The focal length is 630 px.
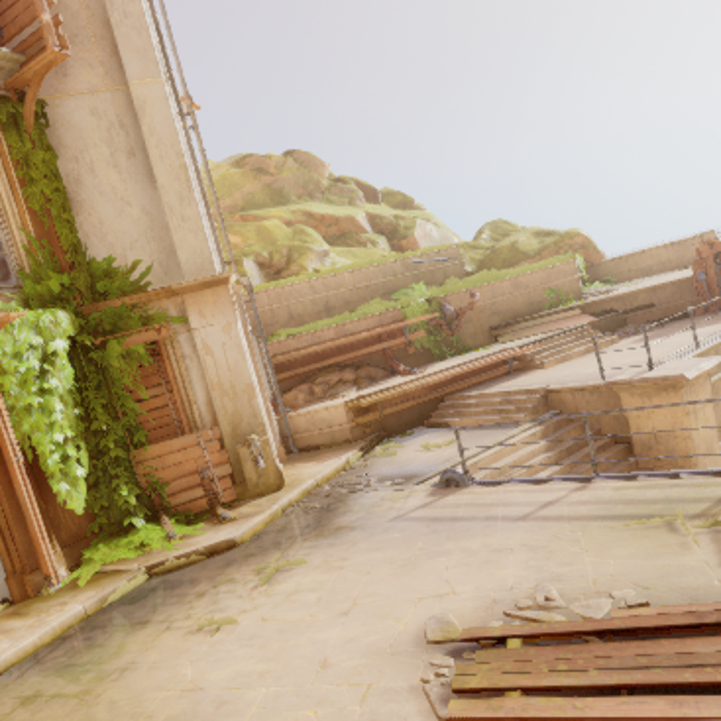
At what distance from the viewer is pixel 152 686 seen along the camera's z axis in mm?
6099

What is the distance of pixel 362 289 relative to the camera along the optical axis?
69.0ft

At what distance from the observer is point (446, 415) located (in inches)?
643

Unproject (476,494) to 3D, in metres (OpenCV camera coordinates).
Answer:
(1.80, 2.16, 10.10)

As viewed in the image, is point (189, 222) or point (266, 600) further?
point (189, 222)

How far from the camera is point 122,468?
1132cm

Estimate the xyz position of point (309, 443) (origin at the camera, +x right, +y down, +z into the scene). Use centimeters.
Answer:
(-138, 218, 1616)

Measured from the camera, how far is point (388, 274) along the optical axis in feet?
71.1

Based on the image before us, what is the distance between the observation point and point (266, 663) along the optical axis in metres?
6.12

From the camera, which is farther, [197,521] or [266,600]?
[197,521]

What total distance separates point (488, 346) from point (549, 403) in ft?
20.2

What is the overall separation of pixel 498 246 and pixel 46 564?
2318 cm

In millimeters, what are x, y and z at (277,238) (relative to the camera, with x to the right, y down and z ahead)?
(-3723, -5188, 27868)

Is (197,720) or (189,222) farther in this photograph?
(189,222)

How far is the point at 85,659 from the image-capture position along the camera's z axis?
7.08m

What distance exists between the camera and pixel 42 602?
9053 millimetres

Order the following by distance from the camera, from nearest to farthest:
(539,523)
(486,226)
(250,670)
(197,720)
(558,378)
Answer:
(197,720)
(250,670)
(539,523)
(558,378)
(486,226)

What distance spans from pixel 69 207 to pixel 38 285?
175 centimetres

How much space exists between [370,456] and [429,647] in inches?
351

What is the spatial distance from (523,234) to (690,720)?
2675 cm

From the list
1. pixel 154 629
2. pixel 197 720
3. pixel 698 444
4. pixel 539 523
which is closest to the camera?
pixel 197 720

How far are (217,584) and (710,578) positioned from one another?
6.02m

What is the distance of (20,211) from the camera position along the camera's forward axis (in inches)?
437
